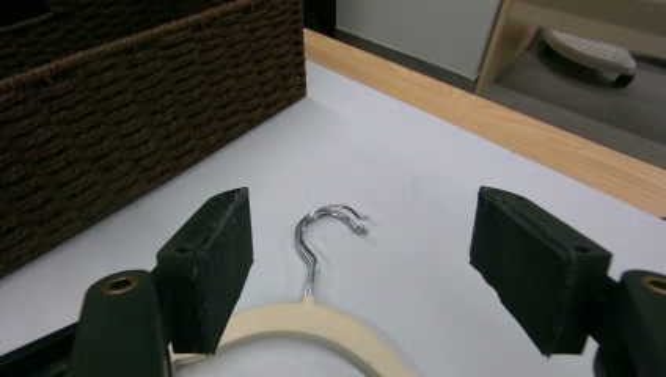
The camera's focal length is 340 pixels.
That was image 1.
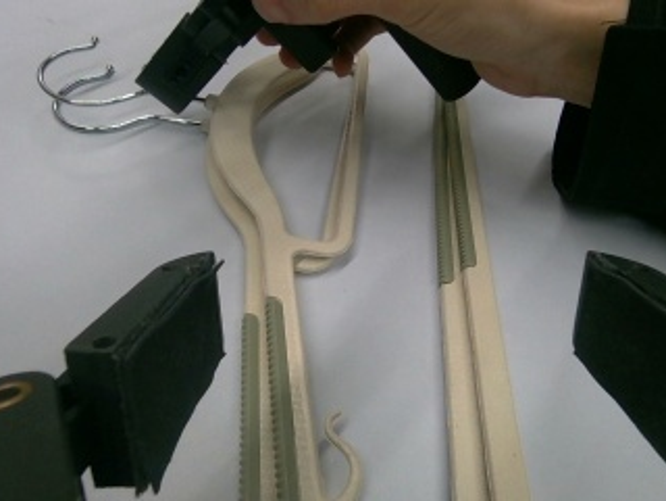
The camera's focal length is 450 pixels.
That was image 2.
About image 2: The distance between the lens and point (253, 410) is 144 mm.
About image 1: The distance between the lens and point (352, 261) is 250 mm.
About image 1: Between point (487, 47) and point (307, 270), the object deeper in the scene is point (487, 47).
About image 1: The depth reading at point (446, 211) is 278 mm.
